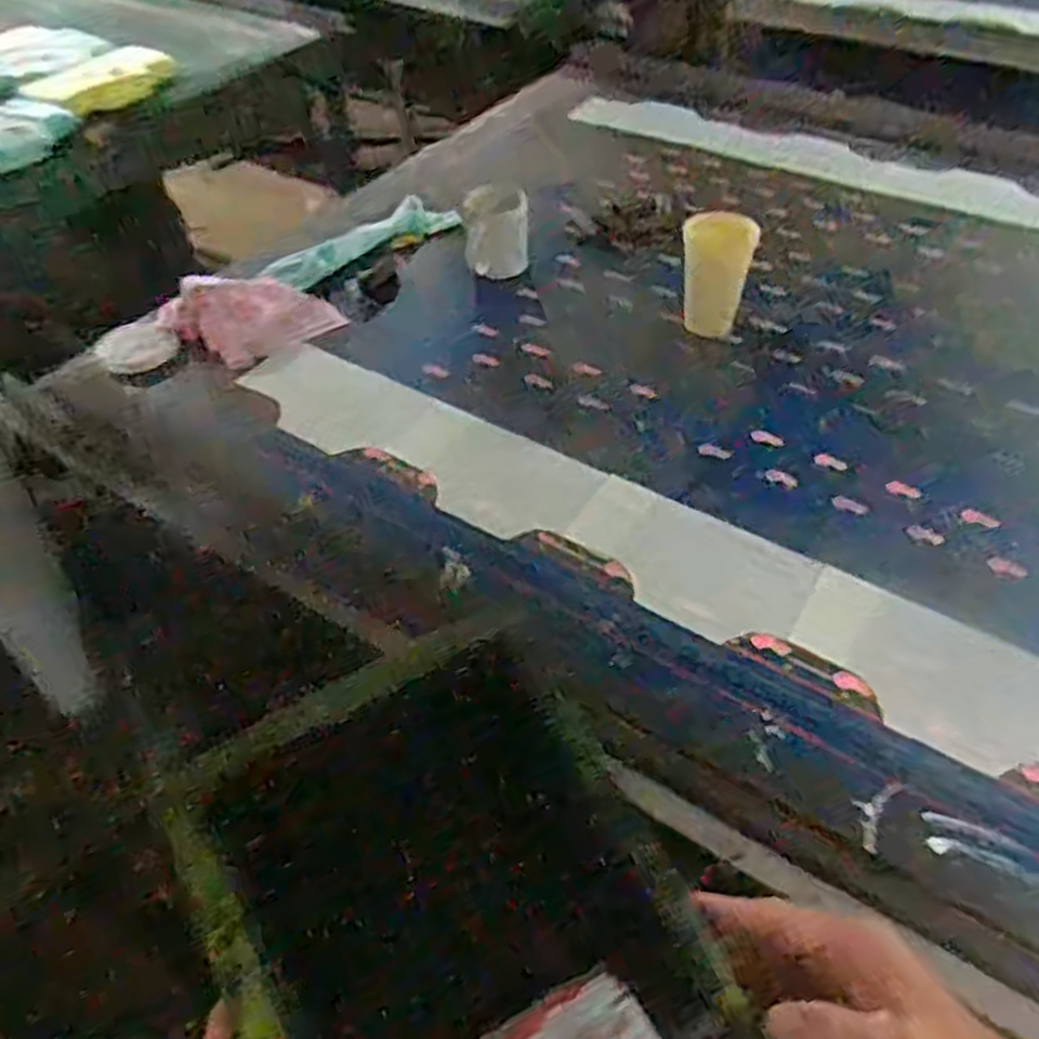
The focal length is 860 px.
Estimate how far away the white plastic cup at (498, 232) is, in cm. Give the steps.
Edges: (494, 184), (494, 280)
Real span ≈ 12.7 cm
Apparent span = 280 − 184 = 96 px
Distance from the camera = focal length × real span ÷ apparent span = 860 × 12.7 ÷ 96 = 113.8 cm
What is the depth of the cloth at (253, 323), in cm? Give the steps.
Edges: (158, 312), (347, 323)
Real span ≈ 24.1 cm
Apparent span = √((347 − 158)² + (323 − 312)²) = 189 px
Distance from the camera = focal length × real span ÷ apparent span = 860 × 24.1 ÷ 189 = 109.7 cm
